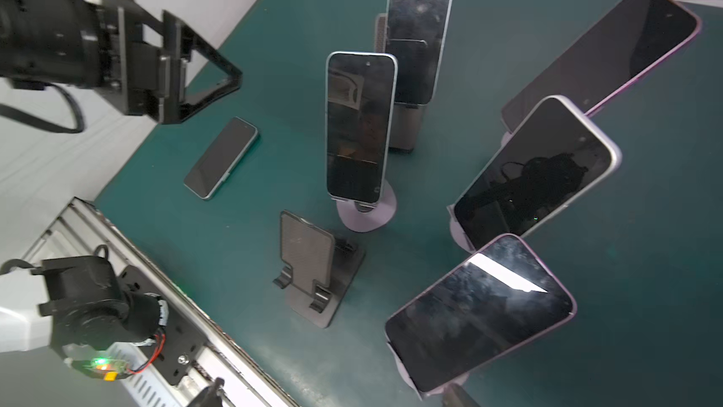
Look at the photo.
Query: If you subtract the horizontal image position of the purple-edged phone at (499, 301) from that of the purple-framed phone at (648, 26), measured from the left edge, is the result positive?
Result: Yes.
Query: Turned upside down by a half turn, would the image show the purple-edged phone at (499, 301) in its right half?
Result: No.
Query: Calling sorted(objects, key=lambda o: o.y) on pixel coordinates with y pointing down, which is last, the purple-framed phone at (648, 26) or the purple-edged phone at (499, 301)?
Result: The purple-edged phone.
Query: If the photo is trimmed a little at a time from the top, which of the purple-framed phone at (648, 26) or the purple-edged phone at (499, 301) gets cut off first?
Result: The purple-framed phone.
